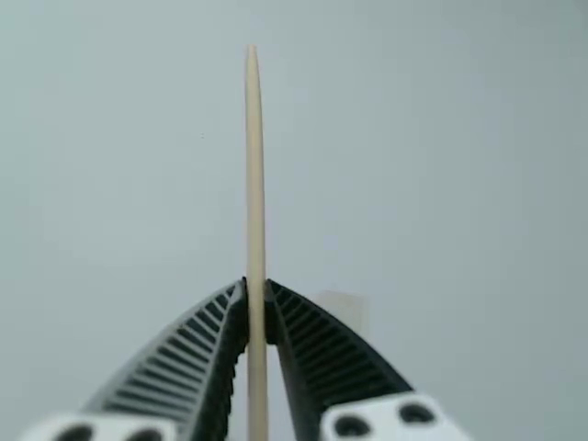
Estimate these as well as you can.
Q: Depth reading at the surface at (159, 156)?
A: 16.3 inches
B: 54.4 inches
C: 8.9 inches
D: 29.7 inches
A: A
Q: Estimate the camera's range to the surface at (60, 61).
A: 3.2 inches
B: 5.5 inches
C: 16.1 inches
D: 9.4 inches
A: C
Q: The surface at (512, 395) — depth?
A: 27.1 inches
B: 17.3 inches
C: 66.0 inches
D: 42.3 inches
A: B
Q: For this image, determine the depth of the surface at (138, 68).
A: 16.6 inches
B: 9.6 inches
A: A
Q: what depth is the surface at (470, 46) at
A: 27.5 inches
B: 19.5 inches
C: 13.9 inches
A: B
